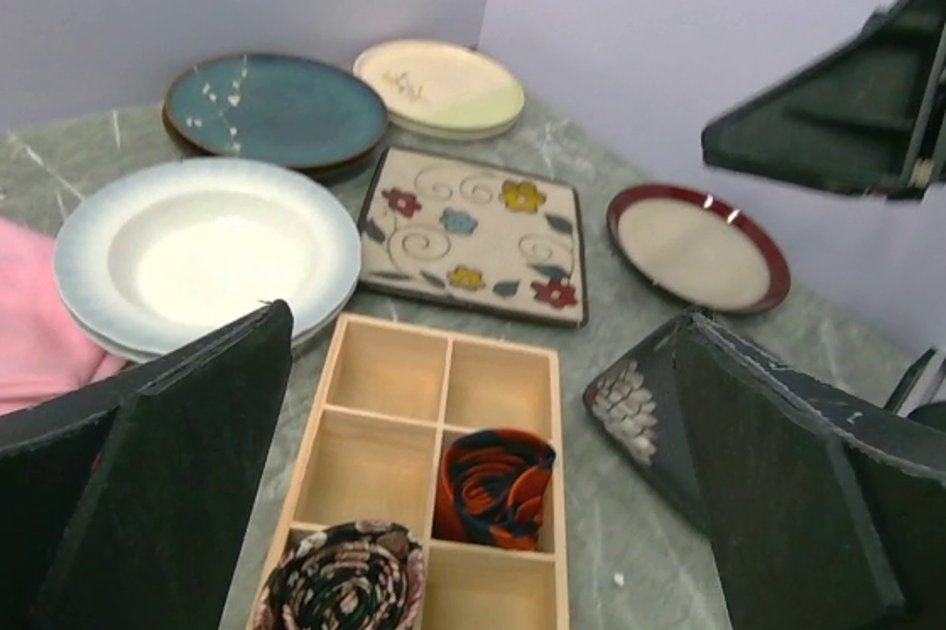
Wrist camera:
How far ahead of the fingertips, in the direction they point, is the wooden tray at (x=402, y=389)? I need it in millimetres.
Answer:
Approximately 148 millimetres.
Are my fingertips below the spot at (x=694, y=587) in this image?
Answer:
No.
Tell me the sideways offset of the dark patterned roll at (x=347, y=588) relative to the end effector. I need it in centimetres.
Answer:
Left by 7.8 centimetres.
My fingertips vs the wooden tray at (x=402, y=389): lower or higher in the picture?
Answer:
Higher.
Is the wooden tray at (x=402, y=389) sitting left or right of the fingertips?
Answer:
Left.
